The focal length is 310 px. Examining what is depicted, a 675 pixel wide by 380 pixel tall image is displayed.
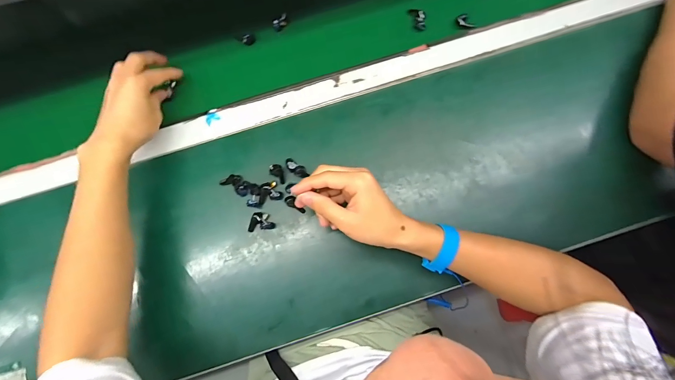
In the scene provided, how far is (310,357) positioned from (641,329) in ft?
1.46

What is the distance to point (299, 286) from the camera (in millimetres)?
415

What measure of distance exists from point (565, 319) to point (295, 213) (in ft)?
1.10

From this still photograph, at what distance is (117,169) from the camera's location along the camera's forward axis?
36.5 cm

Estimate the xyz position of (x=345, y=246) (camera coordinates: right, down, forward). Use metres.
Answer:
(0.010, 0.077, 0.420)

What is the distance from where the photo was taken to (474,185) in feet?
1.42

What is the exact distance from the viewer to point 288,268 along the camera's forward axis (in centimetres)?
41.9

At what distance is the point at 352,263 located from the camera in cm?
41.6

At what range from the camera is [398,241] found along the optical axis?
1.146ft

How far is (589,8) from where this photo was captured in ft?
1.53

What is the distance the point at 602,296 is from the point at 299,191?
360mm

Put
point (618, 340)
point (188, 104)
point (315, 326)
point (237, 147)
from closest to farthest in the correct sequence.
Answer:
point (618, 340)
point (315, 326)
point (237, 147)
point (188, 104)

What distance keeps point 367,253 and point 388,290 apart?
53mm

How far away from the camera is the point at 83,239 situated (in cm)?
33.5

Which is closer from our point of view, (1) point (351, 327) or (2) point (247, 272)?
(2) point (247, 272)

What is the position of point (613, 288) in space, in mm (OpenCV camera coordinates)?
(321, 115, 361)

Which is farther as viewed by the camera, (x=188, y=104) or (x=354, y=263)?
(x=188, y=104)

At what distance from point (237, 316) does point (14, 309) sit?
12.53 inches

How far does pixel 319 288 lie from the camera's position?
414 mm

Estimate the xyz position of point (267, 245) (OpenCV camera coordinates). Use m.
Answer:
(-0.095, 0.075, 0.424)

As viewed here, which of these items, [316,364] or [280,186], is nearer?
[280,186]

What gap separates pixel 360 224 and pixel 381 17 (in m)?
0.58

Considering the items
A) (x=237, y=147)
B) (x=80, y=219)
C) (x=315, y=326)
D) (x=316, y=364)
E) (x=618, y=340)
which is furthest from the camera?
(x=316, y=364)
